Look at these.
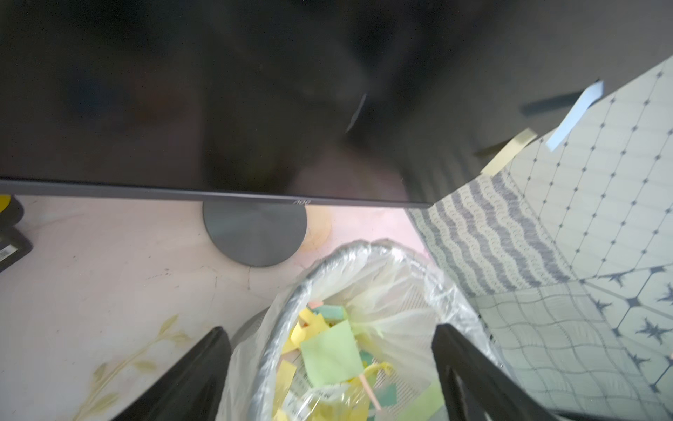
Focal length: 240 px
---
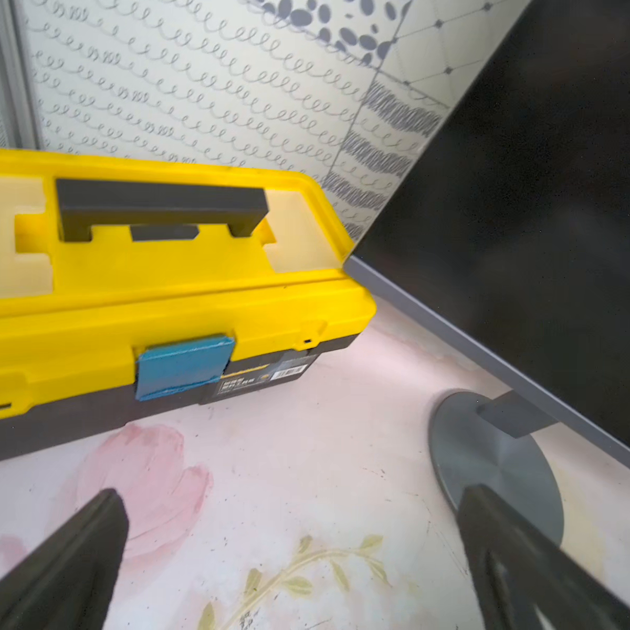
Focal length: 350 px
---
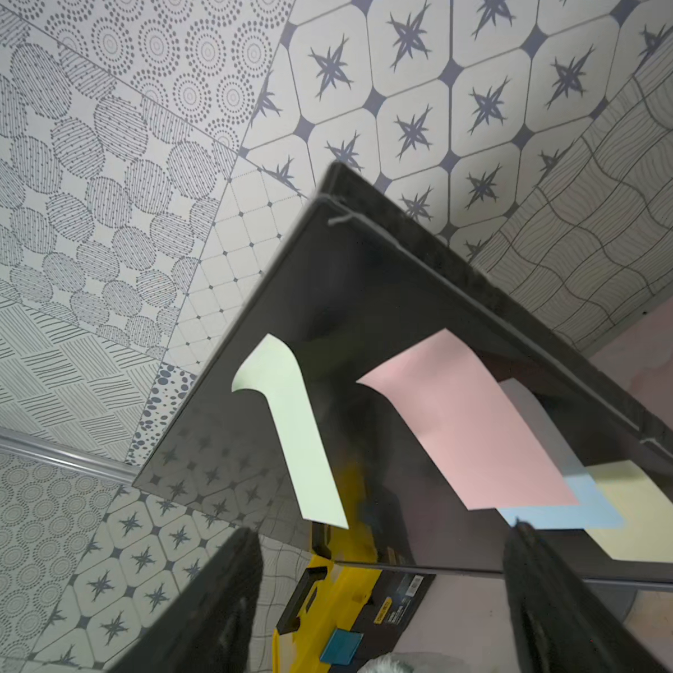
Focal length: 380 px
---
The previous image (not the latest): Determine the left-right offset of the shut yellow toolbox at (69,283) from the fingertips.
5.2 in to the left
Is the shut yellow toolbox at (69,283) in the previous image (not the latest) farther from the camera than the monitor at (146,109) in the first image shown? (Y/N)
Y
